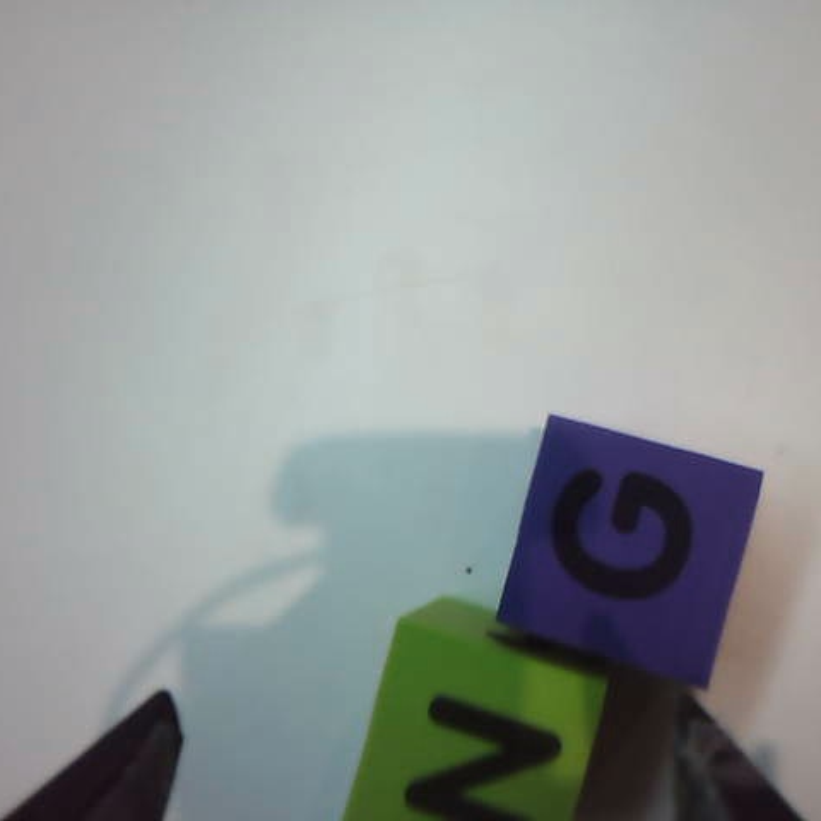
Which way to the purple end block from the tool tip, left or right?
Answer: right
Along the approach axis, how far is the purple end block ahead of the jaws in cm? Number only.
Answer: 8
